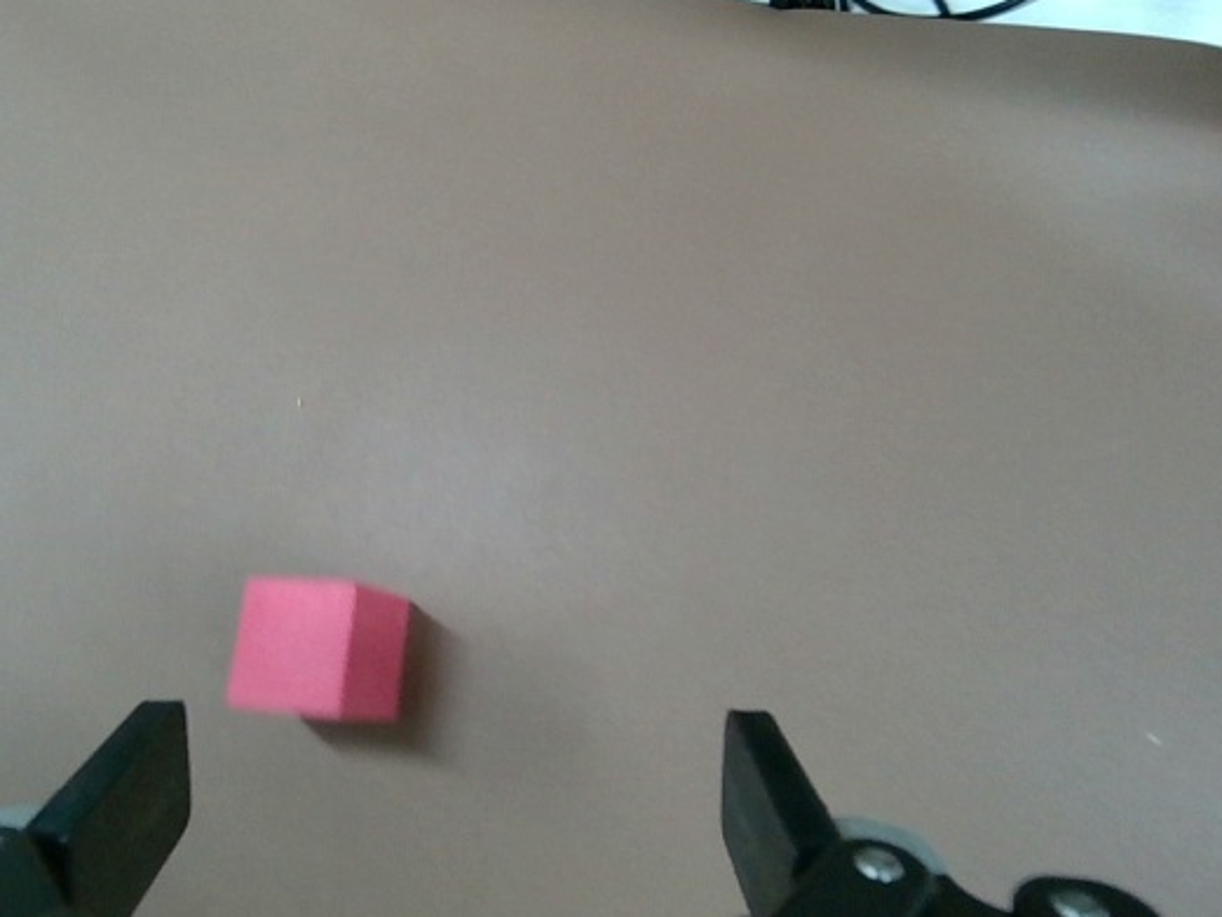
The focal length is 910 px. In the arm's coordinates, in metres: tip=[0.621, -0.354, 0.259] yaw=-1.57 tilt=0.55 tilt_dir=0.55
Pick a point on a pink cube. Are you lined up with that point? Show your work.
Pink cube: at (322, 641)
Going straight down, the gripper lands at: (679, 765)
Error right in the picture ≈ -0.146 m
Error up in the picture ≈ 0.054 m
Picture right, in the arm's axes = (cos(yaw), sin(yaw)) = (cos(-1.57), sin(-1.57)) = (0.001, -1.000)
Picture up, in the arm's axes = (-sin(yaw), cos(yaw)) = (1.000, 0.001)
Move = error right × picture right + error up × picture up = -0.146 × (0.001, -1.000) + 0.054 × (1.000, 0.001) = (0.054, 0.146) m
Target = tip + move = (0.621, -0.354) + (0.054, 0.146) = (0.675, -0.208) m
Distance to move = √(0.054² + 0.146²) = 0.156 m
Lined up (within 0.02 m)? 0.156 ≥ 0.02, so no
